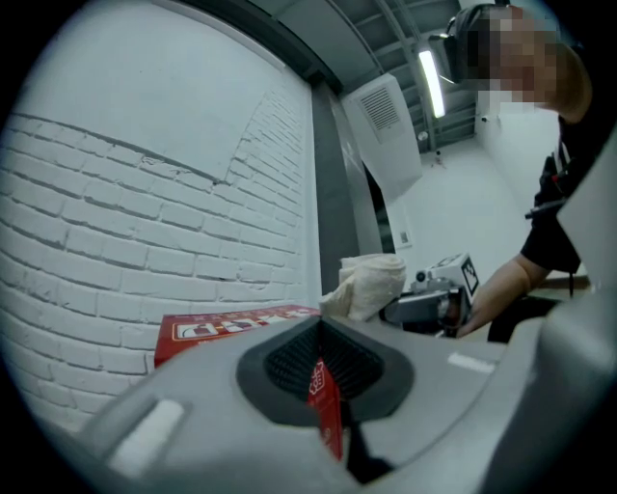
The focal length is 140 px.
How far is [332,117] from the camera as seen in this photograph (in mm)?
867

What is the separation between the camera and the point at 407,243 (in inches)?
97.61

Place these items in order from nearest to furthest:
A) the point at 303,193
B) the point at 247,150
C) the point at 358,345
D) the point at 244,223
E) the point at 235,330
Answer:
1. the point at 358,345
2. the point at 235,330
3. the point at 244,223
4. the point at 247,150
5. the point at 303,193

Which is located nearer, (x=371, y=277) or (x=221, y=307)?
(x=371, y=277)

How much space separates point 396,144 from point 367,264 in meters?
2.659

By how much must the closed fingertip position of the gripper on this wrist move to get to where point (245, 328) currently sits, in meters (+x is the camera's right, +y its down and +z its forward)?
(-0.126, 0.091, 0.109)

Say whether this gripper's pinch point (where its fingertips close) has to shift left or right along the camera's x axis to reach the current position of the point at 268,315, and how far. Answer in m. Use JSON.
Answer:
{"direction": "left", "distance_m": 0.113}

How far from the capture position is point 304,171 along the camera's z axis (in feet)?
2.632

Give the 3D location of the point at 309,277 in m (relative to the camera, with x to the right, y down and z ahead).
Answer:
(-0.014, 0.142, 0.631)

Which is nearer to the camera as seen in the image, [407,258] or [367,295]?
[367,295]

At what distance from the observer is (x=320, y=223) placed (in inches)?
28.06

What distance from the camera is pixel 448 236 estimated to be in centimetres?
201.3

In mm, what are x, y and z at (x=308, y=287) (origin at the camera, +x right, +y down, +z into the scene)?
(-18, 182, 618)

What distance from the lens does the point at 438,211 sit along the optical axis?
217.1 cm

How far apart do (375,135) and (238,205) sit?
2322 millimetres

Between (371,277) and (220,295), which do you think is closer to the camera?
(371,277)

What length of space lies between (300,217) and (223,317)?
20.87 inches

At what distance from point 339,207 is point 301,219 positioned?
0.625 ft

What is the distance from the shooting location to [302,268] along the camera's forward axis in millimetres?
626

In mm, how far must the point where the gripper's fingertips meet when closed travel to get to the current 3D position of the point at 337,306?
40

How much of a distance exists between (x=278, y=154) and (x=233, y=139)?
240 mm

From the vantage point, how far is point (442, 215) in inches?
83.08

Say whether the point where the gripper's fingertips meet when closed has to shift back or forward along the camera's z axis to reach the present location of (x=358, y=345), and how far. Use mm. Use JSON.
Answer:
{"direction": "back", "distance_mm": 46}

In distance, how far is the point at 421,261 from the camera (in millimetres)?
2266

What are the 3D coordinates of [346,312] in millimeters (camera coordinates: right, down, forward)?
(36, 72, 146)

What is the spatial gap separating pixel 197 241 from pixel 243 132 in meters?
0.518

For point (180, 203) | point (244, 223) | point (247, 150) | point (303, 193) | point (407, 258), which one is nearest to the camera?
point (180, 203)
